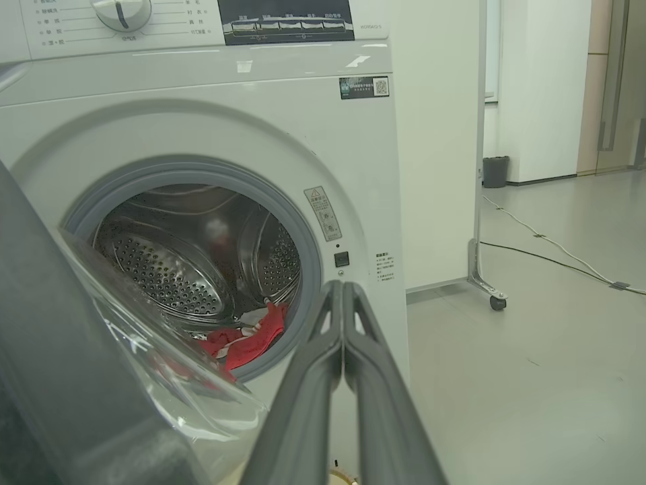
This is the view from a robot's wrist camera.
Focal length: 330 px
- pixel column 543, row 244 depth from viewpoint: 155.1 centimeters.
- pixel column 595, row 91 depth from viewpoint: 259.4 centimeters.
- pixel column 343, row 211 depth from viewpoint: 43.3 centimeters.
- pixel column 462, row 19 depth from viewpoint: 95.3 centimeters.
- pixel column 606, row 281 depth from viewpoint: 114.4 centimeters.
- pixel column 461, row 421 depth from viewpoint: 68.4 centimeters.
